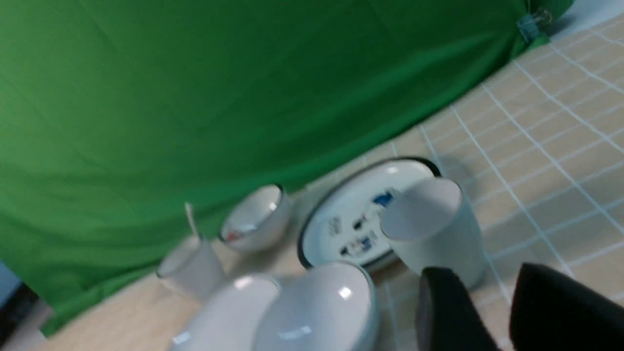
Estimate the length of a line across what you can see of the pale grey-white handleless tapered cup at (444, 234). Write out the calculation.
Physical size: about 6.7 cm
Endpoints: (402, 260), (475, 217)
Apparent size = sqrt((475 - 402)^2 + (260 - 217)^2) = 85 px
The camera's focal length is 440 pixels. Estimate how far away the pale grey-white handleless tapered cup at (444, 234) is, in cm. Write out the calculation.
Depth = focal length * physical size / apparent size = 440 * 6.7 / 85 = 34.7 cm
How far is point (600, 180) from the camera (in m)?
0.386
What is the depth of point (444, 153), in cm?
55.8
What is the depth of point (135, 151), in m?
0.711
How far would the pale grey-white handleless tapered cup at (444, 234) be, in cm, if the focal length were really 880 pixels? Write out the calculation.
Depth = focal length * physical size / apparent size = 880 * 6.7 / 85 = 69.4 cm
